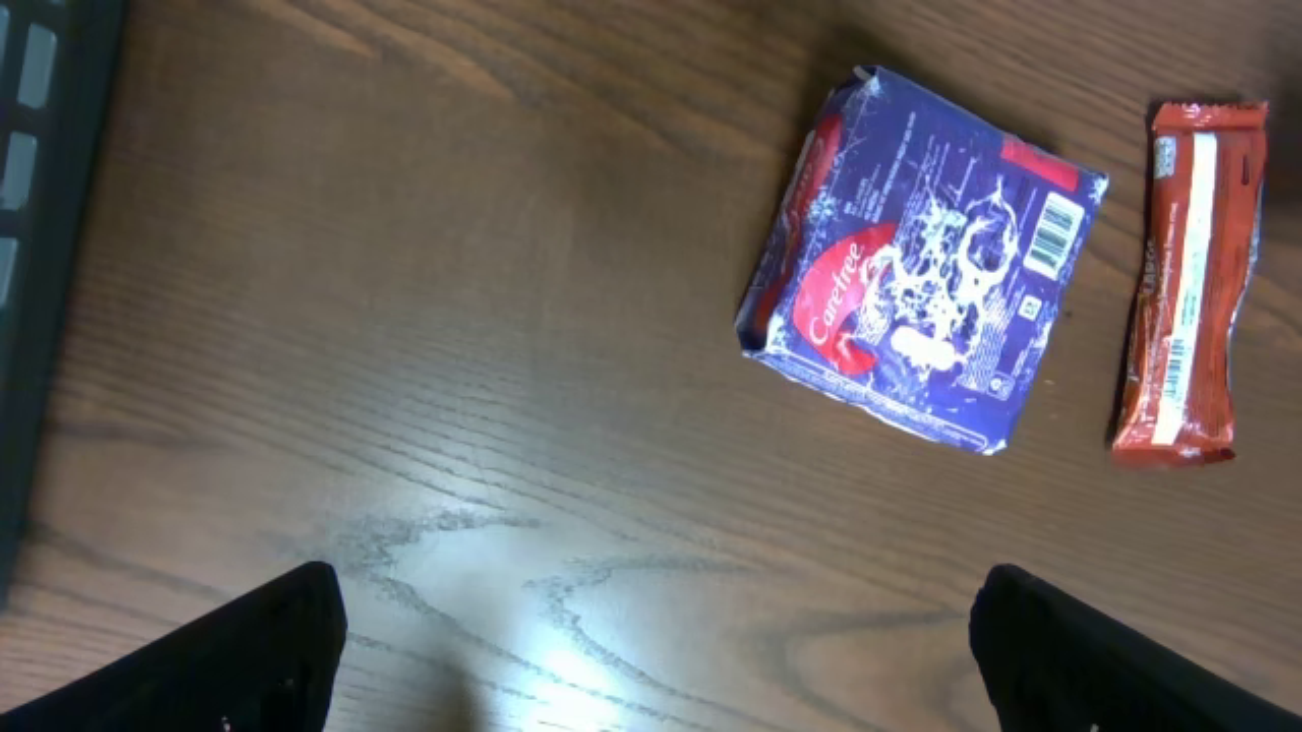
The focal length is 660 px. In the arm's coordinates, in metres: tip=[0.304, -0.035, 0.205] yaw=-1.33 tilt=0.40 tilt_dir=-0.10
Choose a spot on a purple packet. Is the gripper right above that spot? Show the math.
Purple packet: pixel (902, 301)
Spot straight below the gripper: (589, 403)
Offset right in the picture ~ 0.121 m
Offset up in the picture ~ 0.047 m
Picture right, in the arm's axes = (cos(yaw), sin(yaw)) = (cos(-1.33), sin(-1.33)) = (0.238, -0.971)
Picture up, in the arm's axes = (-sin(yaw), cos(yaw)) = (0.971, 0.238)
Move = offset right * picture right + offset up * picture up = 0.121 * (0.238, -0.971) + 0.047 * (0.971, 0.238) = (0.074, -0.106) m
New position = tip + move = (0.304, -0.035) + (0.074, -0.106) = (0.378, -0.141) m
Length of the move = sqrt(0.074**2 + (-0.106)**2) = 0.129 m
Lined up (within 0.02 m)? 0.129 >= 0.02, so no
